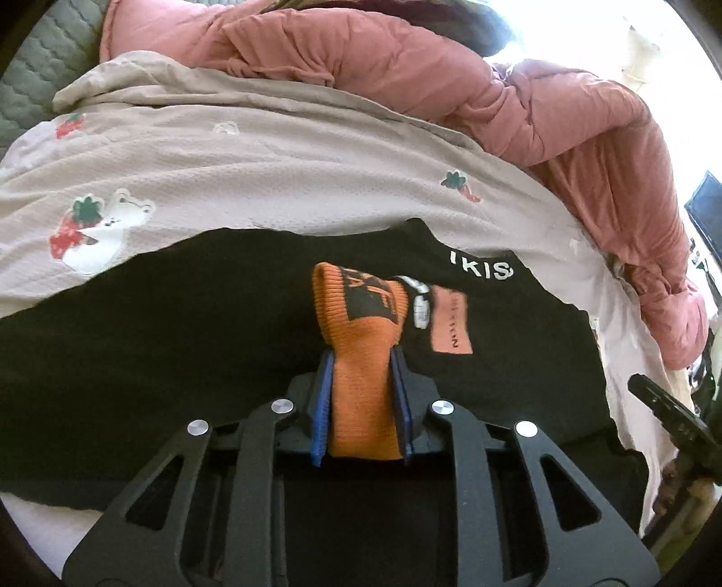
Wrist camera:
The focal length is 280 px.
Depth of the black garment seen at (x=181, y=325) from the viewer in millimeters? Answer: Roughly 125 millimetres from the viewpoint.
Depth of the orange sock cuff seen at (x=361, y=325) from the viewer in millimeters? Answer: Roughly 115 millimetres from the viewpoint.
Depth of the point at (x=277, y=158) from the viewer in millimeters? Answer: Roughly 248 millimetres from the viewpoint.
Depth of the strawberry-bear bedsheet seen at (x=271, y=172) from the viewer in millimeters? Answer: Roughly 224 millimetres from the viewpoint.
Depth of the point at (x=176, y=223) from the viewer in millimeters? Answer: Roughly 168 millimetres from the viewpoint.
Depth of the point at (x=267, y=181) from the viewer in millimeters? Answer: Roughly 220 millimetres from the viewpoint.
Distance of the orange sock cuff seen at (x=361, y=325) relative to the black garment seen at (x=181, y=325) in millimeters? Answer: Close to 96 millimetres.
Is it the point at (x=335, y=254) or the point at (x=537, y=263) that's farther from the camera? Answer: Farther: the point at (x=537, y=263)
